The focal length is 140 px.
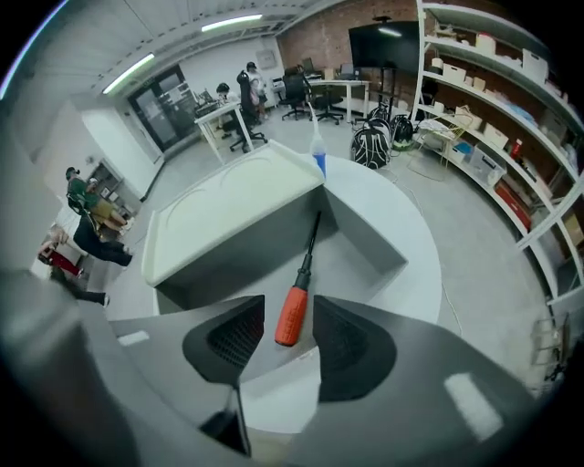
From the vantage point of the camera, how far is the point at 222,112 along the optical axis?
1.30m

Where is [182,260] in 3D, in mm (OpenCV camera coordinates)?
(-122, 36, 132)

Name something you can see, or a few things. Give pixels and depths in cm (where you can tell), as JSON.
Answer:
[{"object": "small bottle", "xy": [318, 152], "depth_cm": 22.5}, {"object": "open grey box", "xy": [370, 248]}, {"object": "screwdriver", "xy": [290, 319]}]

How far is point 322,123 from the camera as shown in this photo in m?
2.13

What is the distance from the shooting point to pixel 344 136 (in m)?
1.73

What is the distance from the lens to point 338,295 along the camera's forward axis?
148 mm

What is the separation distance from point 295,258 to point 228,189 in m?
0.14

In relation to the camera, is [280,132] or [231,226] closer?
[231,226]

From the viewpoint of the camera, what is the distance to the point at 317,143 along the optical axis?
8.45 inches

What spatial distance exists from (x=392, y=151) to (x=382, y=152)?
52.7cm

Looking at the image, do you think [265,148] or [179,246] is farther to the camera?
[265,148]

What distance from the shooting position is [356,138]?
107.3 centimetres

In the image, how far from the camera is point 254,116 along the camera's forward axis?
5.564 feet

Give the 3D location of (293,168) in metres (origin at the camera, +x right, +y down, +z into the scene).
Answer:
(0.005, -0.088, 0.191)

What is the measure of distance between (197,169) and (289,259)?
275.4cm

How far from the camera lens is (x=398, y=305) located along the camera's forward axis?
11.9cm

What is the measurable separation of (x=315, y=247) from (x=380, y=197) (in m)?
0.14

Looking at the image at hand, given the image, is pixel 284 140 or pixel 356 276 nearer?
pixel 356 276
